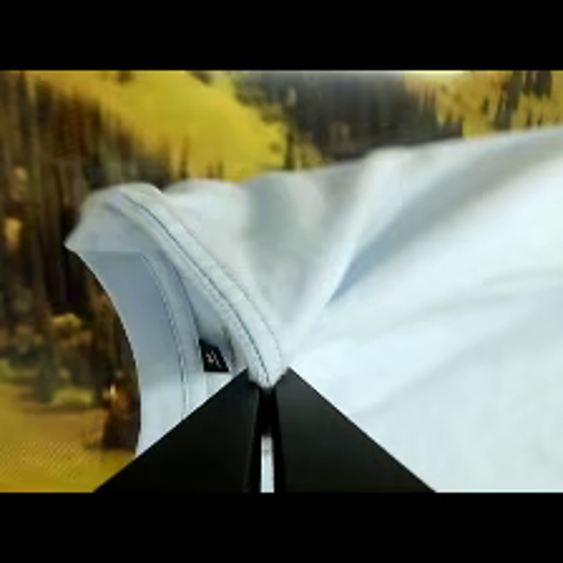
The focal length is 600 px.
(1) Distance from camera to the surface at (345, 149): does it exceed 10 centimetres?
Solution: Yep
